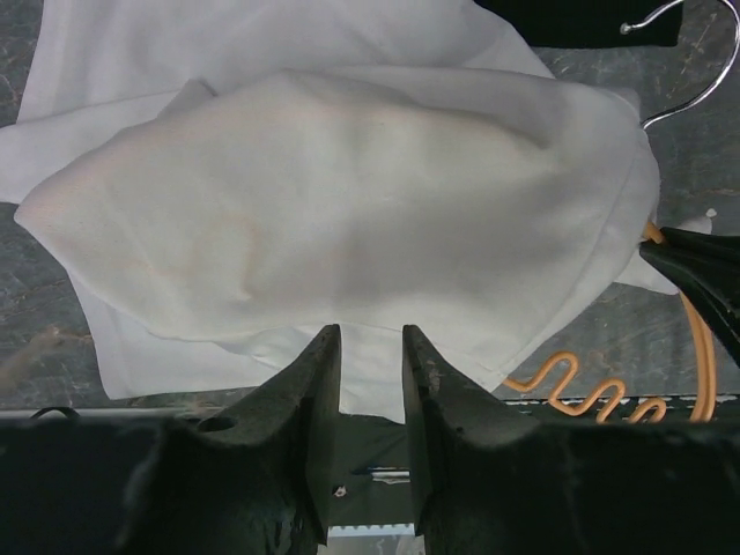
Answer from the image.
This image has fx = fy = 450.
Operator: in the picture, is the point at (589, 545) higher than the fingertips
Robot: no
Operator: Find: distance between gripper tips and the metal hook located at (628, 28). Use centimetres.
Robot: 27.9 cm
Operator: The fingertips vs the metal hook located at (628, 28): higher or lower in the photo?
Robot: lower
